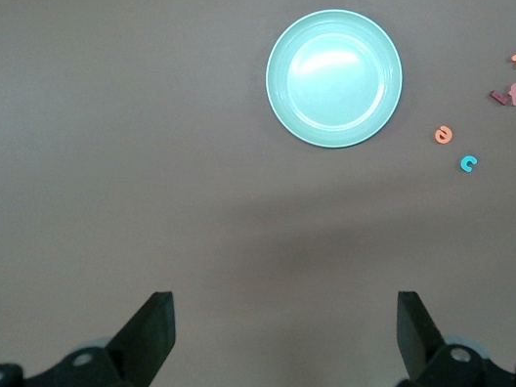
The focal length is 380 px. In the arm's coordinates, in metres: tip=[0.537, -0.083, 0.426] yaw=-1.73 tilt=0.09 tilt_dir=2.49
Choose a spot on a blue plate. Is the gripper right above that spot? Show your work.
Blue plate: at (334, 64)
Going straight down, the gripper lands at: (315, 151)
Error right in the image ≈ 0.031 m
Error up in the image ≈ 0.131 m
Image right, in the arm's axes = (cos(yaw), sin(yaw)) = (cos(-1.73), sin(-1.73)) = (-0.159, -0.987)
Image up, in the arm's axes = (-sin(yaw), cos(yaw)) = (0.987, -0.159)
Move = error right * image right + error up * image up = 0.031 * (-0.159, -0.987) + 0.131 * (0.987, -0.159) = (0.124, -0.051) m
Goal = tip + move = (0.537, -0.083) + (0.124, -0.051) = (0.661, -0.134) m
Distance to move = sqrt(0.124^2 + (-0.051)^2) = 0.134 m
Lined up (within 0.02 m)? 0.134 >= 0.02, so no
